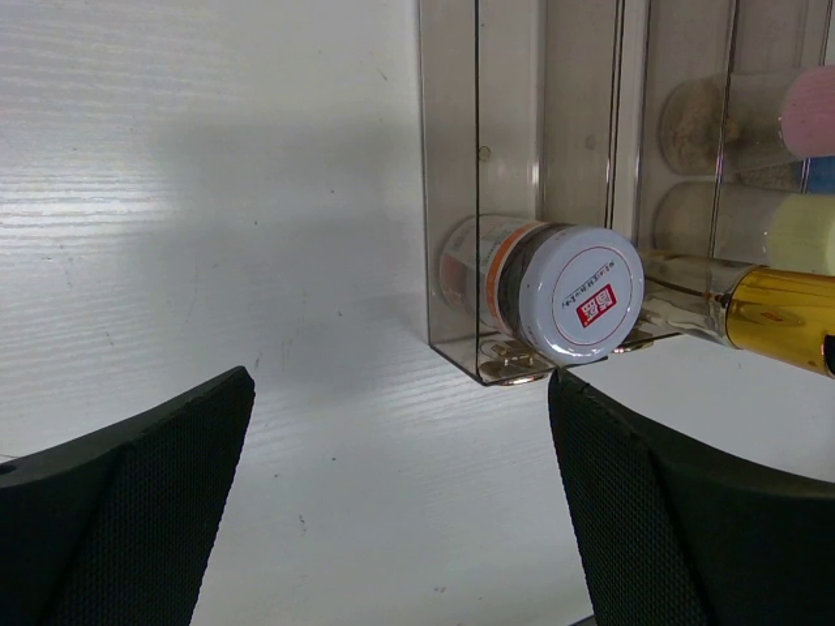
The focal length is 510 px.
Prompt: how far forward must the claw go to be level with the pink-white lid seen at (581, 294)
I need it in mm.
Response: Around 67 mm.

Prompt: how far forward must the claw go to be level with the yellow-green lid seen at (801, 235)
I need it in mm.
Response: Around 129 mm.

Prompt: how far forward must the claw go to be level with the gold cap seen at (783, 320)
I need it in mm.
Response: Around 56 mm.

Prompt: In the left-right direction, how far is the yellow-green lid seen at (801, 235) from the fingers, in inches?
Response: Right 8.4 in.

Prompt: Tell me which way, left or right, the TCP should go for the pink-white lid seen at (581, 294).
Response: Right.

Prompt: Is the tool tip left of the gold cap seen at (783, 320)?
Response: Yes.

